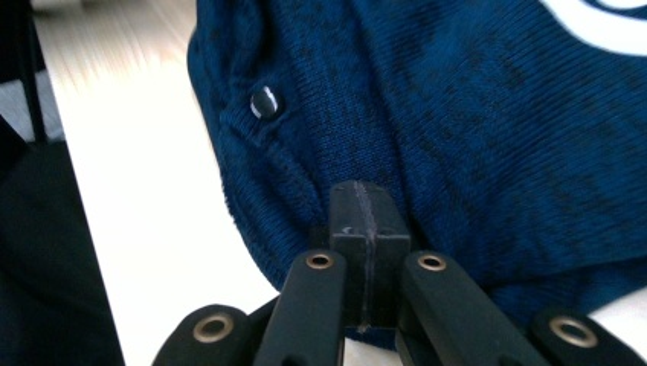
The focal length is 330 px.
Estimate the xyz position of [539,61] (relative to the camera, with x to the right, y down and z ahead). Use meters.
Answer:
(0.083, -0.047, 0.127)

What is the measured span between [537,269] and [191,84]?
18.1cm

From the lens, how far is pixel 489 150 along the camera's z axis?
10.7cm

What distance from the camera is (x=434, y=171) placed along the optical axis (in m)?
0.112

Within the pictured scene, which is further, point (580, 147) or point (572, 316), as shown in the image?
point (580, 147)

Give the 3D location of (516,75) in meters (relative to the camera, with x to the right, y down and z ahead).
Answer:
(0.074, -0.041, 0.126)

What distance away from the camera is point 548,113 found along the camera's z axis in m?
0.106

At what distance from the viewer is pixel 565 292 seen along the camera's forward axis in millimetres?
89

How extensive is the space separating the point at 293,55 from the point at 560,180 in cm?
11.4

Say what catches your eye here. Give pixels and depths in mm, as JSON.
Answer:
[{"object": "small button", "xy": [264, 101], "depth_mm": 149}, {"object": "garment", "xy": [472, 115], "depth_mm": 120}]

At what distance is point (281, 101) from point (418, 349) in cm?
11.4

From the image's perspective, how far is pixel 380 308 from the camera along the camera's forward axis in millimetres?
78

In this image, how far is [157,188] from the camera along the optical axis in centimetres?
15.9

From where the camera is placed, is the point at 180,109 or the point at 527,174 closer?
the point at 527,174

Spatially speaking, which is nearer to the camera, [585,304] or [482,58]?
[585,304]

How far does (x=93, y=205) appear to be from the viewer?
0.162 m

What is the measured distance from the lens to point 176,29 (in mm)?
217

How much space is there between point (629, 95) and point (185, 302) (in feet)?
0.569
